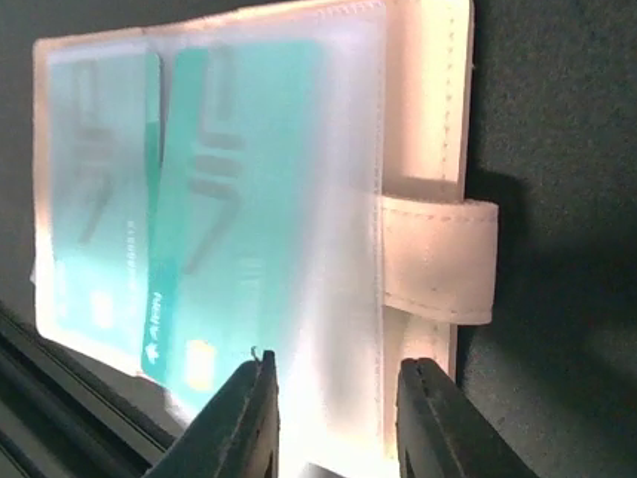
Suppose the teal credit card at (104, 88) gets flicked horizontally so it crosses the whole picture before leaving. Does it go left or right?
a) right
b) left
a
Measuring the teal credit card at (104, 88)'s sideways offset from the gripper along the camera's right-to-left axis, is it negative or positive?
a) negative
b) positive
b
